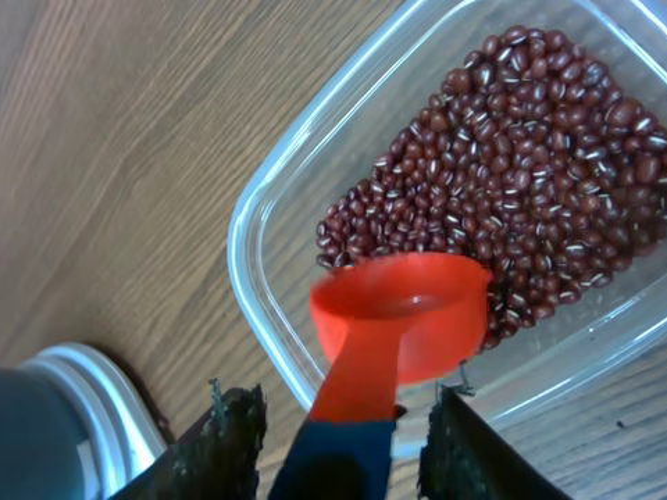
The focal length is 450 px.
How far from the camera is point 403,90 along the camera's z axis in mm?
157

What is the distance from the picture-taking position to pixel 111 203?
329 millimetres

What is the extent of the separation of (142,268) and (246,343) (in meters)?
0.101

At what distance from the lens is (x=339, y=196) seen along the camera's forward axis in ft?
0.658

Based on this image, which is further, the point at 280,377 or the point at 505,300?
the point at 280,377

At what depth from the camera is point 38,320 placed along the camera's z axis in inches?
15.61

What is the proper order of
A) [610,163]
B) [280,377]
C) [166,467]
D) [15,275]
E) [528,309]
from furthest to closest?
[15,275]
[280,377]
[528,309]
[610,163]
[166,467]

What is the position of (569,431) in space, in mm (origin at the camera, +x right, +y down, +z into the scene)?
(102, 78, 190)

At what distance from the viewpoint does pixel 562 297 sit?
0.506ft

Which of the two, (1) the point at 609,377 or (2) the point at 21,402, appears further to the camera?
(2) the point at 21,402

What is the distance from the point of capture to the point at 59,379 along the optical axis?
311mm

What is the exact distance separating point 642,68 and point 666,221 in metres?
0.045

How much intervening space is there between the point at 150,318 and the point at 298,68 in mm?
198

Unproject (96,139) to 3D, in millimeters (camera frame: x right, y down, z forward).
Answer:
(-171, -80, 331)

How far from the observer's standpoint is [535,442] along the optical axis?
19.8cm

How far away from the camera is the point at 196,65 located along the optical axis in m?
0.275

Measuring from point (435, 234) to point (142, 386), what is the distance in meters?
0.260
